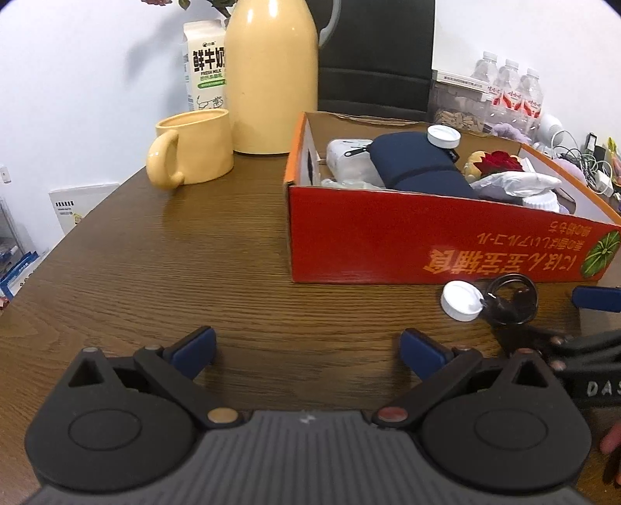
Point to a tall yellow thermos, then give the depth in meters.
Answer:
(271, 73), 0.321 meters

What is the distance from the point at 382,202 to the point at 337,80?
16.35 inches

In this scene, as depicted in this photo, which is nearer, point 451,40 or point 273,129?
point 273,129

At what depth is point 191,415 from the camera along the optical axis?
0.194 feet

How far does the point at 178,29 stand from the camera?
463 mm

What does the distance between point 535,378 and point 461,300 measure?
10.2cm

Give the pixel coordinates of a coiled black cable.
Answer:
[512,299]

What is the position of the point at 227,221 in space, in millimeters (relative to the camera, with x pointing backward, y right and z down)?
(-256, -74, -35)

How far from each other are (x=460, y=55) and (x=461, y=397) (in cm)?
68.5

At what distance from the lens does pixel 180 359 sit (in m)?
0.102

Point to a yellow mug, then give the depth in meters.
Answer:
[189, 148], 0.293 meters

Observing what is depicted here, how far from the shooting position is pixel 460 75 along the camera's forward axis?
365 mm

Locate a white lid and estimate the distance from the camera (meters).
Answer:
(461, 299), 0.166 meters

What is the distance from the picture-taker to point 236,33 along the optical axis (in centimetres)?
29.1

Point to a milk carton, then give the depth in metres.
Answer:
[205,61], 0.382 metres

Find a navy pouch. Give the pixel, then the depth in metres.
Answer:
[420,162], 0.209 metres

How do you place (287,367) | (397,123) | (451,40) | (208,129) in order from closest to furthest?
(287,367) → (208,129) → (397,123) → (451,40)

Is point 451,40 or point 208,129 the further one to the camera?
point 451,40

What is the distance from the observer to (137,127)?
0.621 m

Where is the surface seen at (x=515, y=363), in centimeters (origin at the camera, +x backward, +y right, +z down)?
(-7.3, 6.8, 3.4)

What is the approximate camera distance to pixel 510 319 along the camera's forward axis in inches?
5.87

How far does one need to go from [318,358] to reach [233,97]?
36.1 centimetres

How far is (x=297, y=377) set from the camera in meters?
0.140
